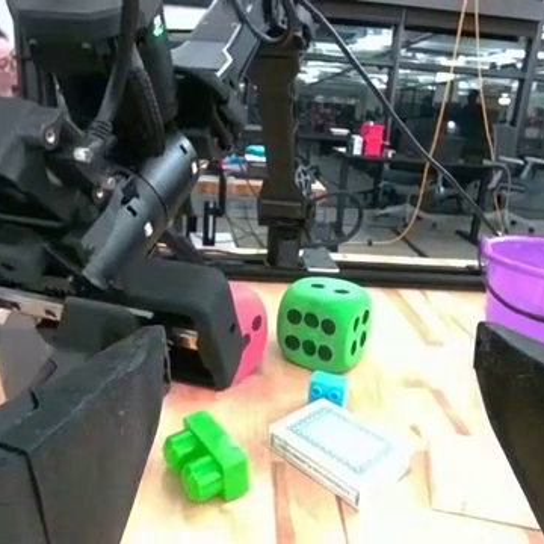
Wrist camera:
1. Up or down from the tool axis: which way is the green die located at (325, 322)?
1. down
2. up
1.
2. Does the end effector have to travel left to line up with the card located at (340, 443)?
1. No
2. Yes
1.
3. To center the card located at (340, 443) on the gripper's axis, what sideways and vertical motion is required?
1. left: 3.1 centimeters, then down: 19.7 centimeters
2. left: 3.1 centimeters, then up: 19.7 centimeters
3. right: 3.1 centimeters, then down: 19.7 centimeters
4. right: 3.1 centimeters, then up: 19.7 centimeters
3.
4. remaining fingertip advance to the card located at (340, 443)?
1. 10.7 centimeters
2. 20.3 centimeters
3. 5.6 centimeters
2.
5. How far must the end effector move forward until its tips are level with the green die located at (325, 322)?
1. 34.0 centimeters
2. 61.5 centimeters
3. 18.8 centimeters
1.
